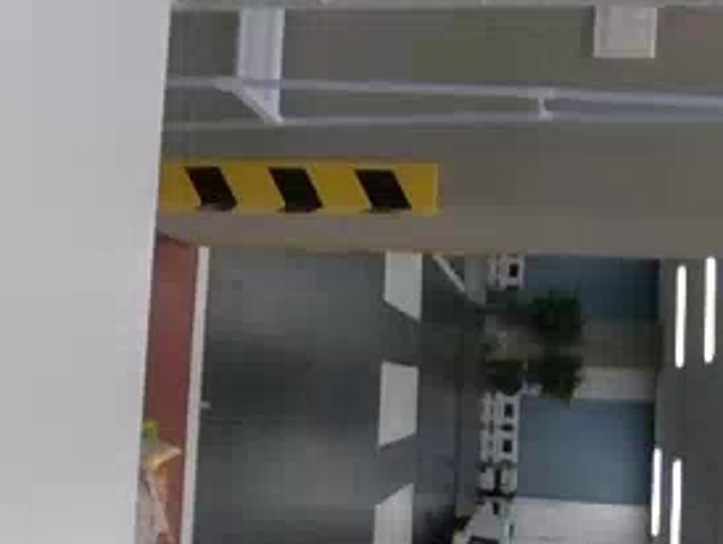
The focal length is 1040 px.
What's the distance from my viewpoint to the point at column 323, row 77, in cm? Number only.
223.4
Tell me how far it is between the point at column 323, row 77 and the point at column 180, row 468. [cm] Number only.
134.4
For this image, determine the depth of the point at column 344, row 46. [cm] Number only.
223.3
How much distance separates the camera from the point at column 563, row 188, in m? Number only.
2.113
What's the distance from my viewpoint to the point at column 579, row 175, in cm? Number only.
210.4
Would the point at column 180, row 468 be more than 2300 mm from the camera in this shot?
yes
